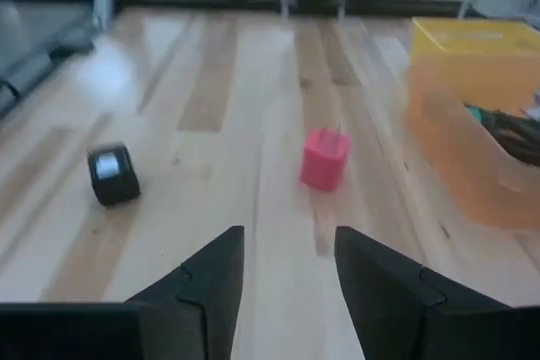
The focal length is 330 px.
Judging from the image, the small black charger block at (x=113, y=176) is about 4.8 cm long.
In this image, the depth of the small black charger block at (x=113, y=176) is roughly 24.4 cm.
